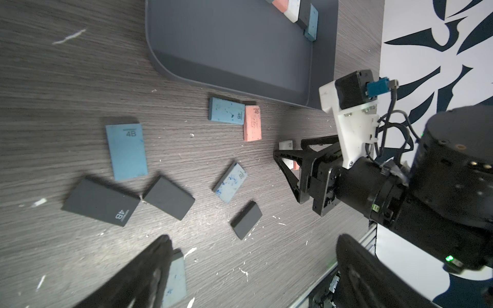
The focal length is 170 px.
Q: How far does the arm still need to advance before the fingertips are even with the dark eraser at pixel (x=247, y=222)? Round it.
A: That'd be 11 cm.
Q: hand lined up w/ the dark eraser at pixel (x=247, y=222) to within 4.9 cm? Write 1 for yes and 0 for no.
A: 0
